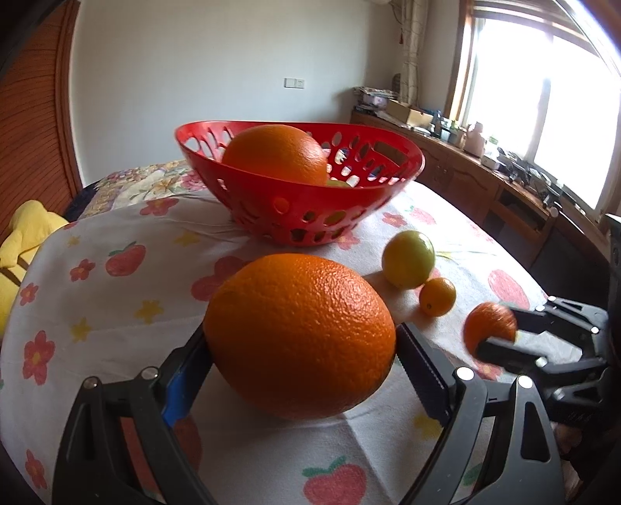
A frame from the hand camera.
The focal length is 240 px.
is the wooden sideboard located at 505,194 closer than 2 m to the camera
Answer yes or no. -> Yes.
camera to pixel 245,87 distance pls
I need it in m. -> 1.493
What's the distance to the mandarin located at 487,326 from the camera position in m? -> 0.120
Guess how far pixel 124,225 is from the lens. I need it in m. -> 0.227
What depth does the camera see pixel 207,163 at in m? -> 0.135
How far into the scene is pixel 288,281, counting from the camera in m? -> 0.086
